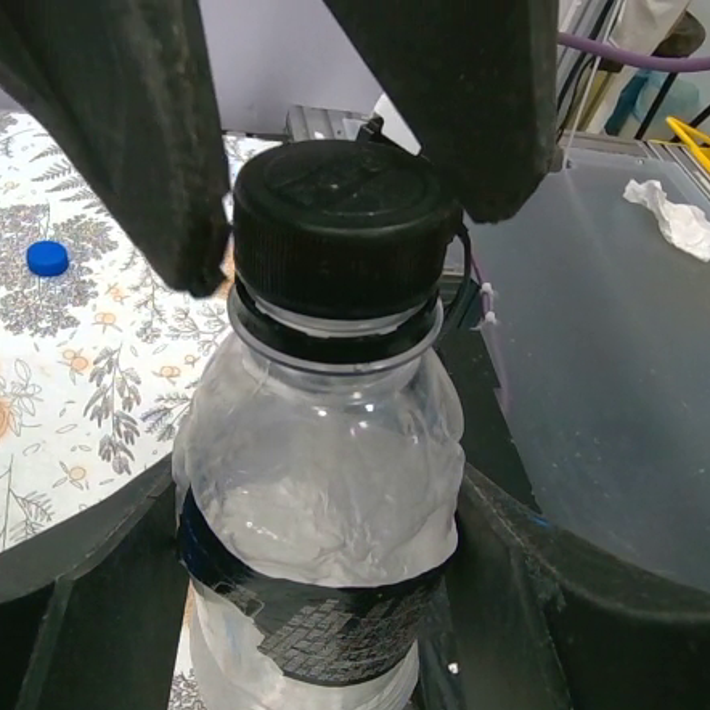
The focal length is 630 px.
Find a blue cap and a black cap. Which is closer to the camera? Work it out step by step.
Blue cap: pixel (45, 256), depth ≈ 48.1 cm
Black cap: pixel (346, 225), depth ≈ 7.4 cm
Depths: 7.4 < 48.1
Closer to the camera: black cap
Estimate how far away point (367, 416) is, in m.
0.095
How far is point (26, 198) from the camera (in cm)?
53.5
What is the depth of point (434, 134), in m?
0.096
